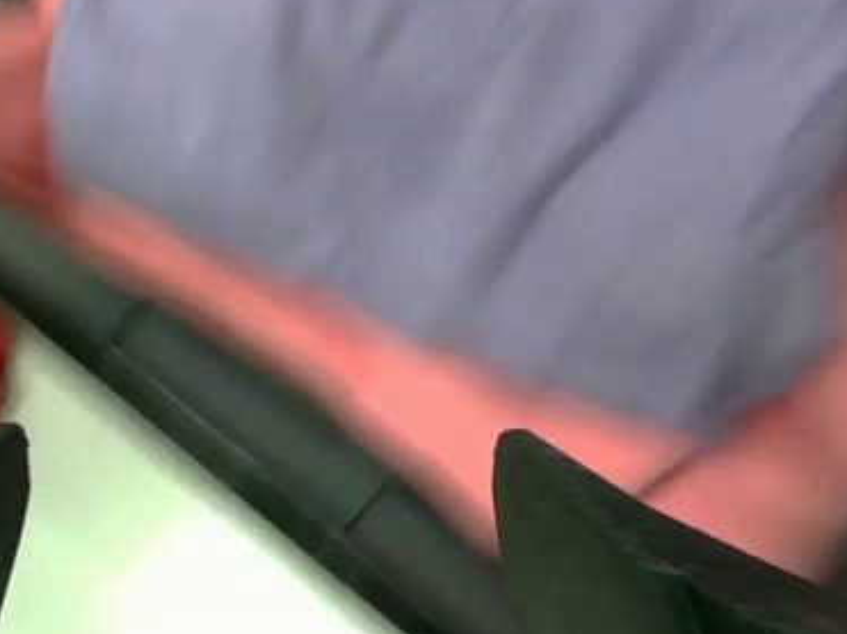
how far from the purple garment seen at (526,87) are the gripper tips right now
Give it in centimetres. 15.3
